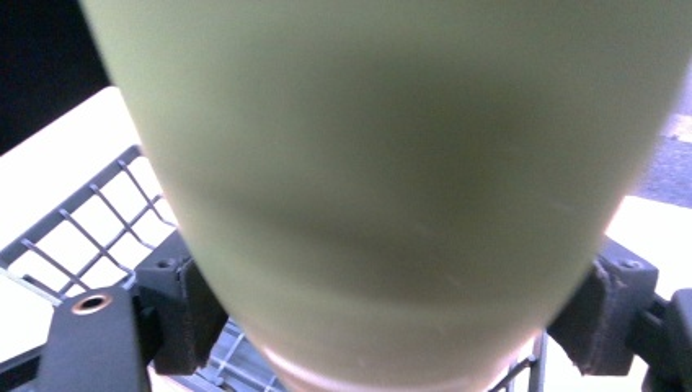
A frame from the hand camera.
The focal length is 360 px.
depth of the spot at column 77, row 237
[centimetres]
31 cm
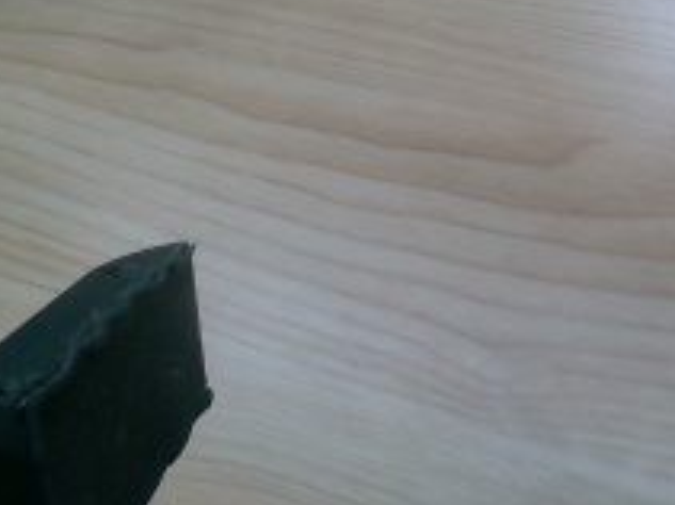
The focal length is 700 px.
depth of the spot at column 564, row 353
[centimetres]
15 cm
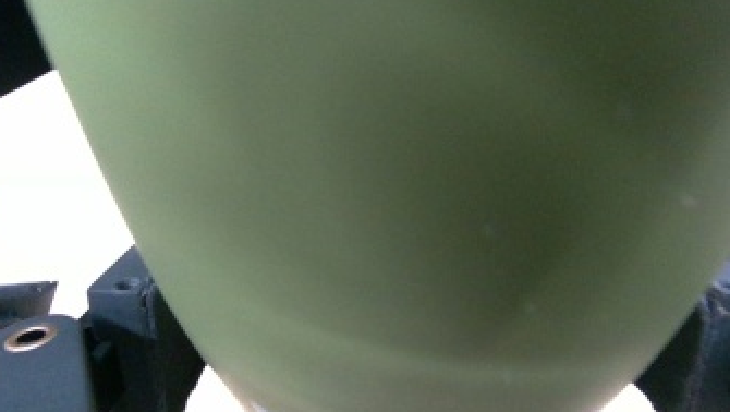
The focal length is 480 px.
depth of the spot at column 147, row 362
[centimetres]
7 cm
